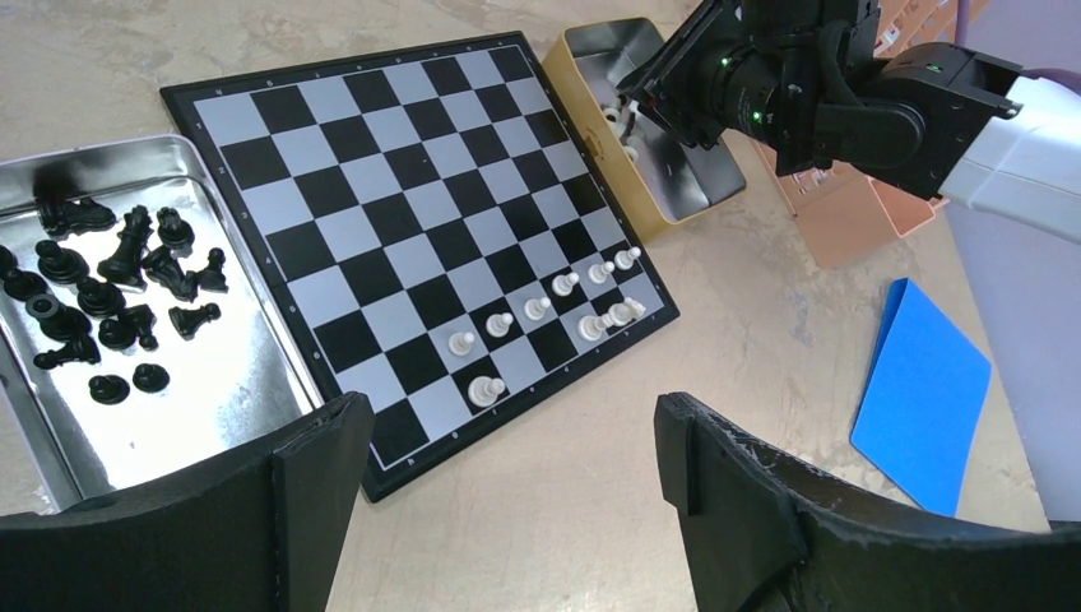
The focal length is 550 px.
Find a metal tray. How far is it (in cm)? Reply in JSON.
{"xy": [102, 446], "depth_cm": 28.0}
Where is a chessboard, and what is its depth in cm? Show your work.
Pixel: (422, 204)
Endpoints: (346, 59), (526, 410)
Size in the image = sqrt((526 - 346)**2 + (410 - 59)**2) = 394 px
Real size ~ 27.9 cm
Depth = focal length * real size / size in the image = 550 * 27.9 / 394 = 38.9 cm
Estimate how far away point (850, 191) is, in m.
0.533
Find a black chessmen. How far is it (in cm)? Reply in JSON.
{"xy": [189, 319], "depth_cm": 30.8}
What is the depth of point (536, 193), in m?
0.429
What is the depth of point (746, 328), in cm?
51.4
